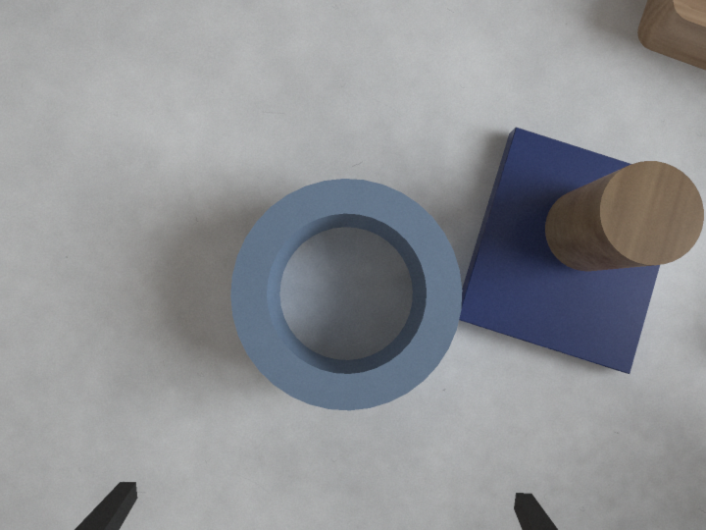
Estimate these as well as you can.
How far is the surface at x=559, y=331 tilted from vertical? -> 90 deg
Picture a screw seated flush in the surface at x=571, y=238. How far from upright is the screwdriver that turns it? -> 90 deg
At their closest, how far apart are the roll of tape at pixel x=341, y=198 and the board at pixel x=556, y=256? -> 0.8 centimetres
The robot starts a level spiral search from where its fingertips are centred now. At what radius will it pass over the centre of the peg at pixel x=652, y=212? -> 16.5 centimetres
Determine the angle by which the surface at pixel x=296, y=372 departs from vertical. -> 90 deg
